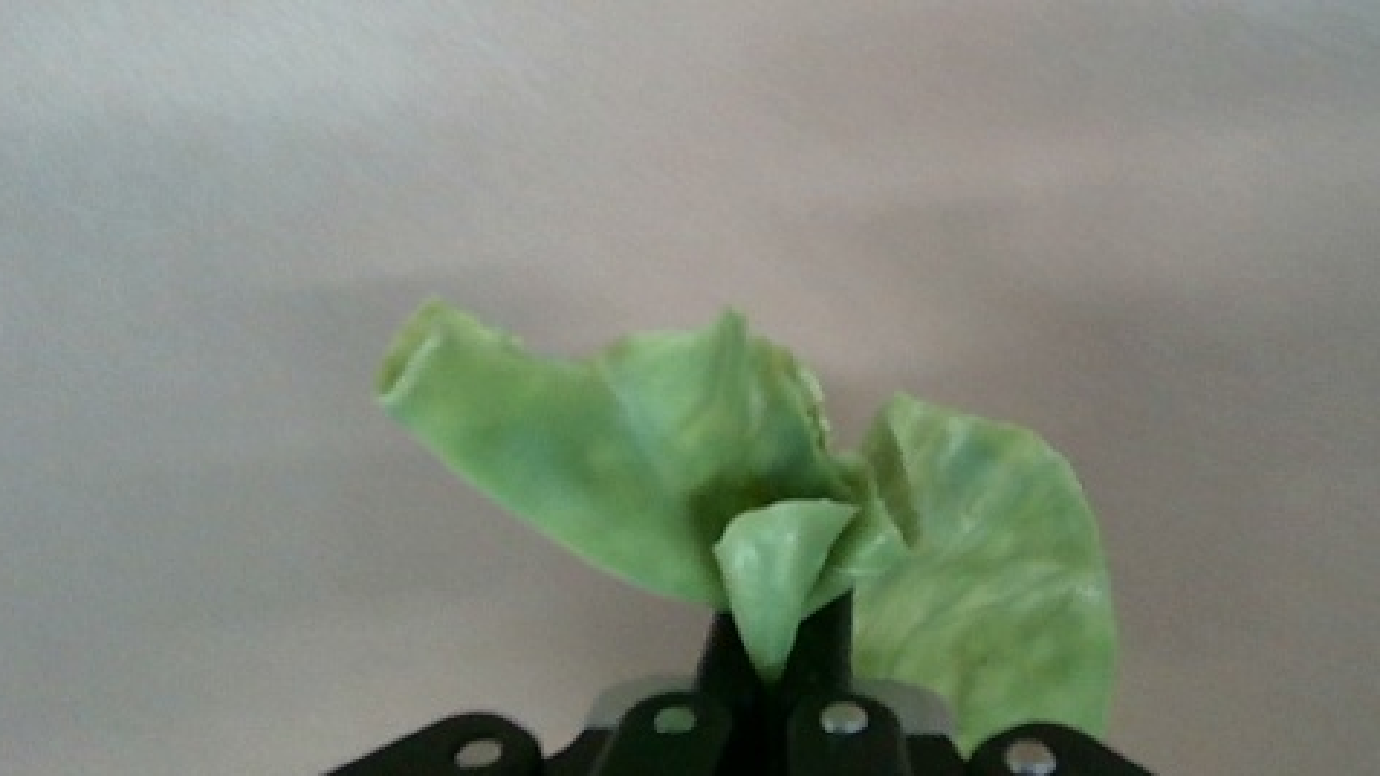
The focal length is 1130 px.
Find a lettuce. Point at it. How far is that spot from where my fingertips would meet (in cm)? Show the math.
Where the fingertips would meet: pixel (786, 668), depth ~ 16.4 cm
Lettuce: pixel (669, 456), depth ~ 14.2 cm
Ahead = object depth - fingertip depth = 14.2 - 16.4 = -2.2 cm
Right of the fingertips ~ -1.3 cm
Down from the fingertips ~ -3.6 cm
Straight-line distance = sqrt(ahead**2 + right**2 + down**2) = sqrt((-2.2)**2 + (-1.3)**2 + (-3.6)**2) = 4.4 cm
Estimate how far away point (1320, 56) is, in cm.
24.7
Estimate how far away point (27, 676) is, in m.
0.26
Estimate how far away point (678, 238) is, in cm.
24.6
